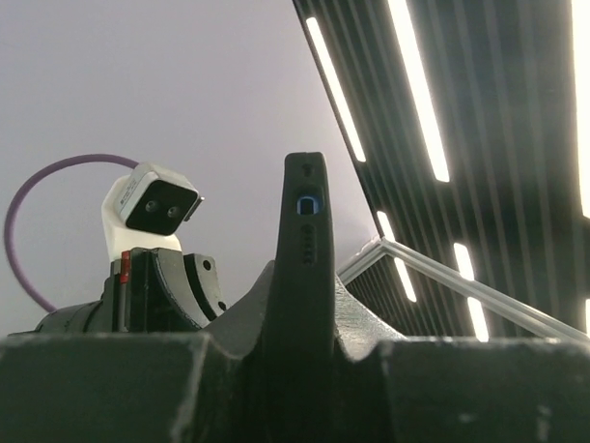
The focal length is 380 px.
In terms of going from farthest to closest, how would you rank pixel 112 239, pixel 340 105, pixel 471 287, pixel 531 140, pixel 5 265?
pixel 340 105, pixel 531 140, pixel 471 287, pixel 5 265, pixel 112 239

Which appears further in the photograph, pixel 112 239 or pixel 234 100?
pixel 234 100

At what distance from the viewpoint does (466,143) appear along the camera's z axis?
2.140 m

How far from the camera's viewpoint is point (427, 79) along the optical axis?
6.986ft

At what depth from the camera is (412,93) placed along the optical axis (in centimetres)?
228.1

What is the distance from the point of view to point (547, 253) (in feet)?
6.782

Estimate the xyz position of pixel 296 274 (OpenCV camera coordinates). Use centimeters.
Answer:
(0.0, 1.2, 8.5)

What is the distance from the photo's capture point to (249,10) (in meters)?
0.749

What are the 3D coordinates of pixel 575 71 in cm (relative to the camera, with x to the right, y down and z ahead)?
(113.7, -61.0, 149.3)

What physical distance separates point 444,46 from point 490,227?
1.130 meters

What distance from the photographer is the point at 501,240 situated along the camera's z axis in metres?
2.312

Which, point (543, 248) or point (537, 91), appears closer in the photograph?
point (537, 91)

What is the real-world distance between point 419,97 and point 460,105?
0.960ft

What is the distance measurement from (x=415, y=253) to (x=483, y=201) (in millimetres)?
1585

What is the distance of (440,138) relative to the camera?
2.293 metres

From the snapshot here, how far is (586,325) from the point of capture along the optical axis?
210.0 cm

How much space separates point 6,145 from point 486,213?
236.0 cm

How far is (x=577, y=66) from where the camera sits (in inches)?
58.11

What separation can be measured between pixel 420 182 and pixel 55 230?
2.443 m

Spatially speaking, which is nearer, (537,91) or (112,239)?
(112,239)

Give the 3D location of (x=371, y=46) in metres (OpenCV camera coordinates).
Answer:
(0.484, -1.105, 2.375)

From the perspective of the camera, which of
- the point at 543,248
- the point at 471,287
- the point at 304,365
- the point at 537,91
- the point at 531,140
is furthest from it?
the point at 543,248

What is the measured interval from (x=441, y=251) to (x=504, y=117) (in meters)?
1.337
